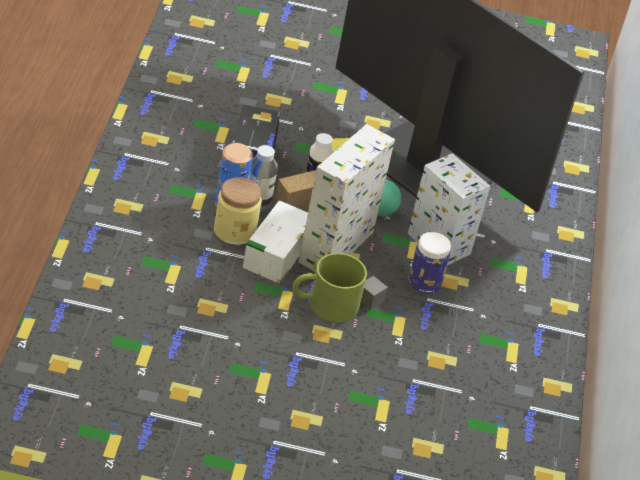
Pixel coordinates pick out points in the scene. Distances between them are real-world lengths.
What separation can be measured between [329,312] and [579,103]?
0.871 metres

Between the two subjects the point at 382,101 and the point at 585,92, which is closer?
the point at 382,101

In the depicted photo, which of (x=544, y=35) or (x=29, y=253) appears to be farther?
(x=29, y=253)

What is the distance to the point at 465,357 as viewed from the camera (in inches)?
110.69

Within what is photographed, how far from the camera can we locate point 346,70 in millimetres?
3212

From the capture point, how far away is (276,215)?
114.63 inches

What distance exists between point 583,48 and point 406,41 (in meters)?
0.627

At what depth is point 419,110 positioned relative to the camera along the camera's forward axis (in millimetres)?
3072

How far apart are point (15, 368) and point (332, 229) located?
1.912ft

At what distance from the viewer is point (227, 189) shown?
2.881 meters

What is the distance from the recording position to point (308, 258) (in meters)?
2.901

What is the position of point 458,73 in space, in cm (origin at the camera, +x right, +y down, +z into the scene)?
(24.9, -29.9, 298.2)

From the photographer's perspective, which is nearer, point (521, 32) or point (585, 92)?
point (521, 32)

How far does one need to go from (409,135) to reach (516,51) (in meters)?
0.399

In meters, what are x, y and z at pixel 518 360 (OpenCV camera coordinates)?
(0.337, 0.205, 2.825)

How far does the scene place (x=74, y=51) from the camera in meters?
4.740

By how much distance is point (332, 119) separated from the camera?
323.2 centimetres
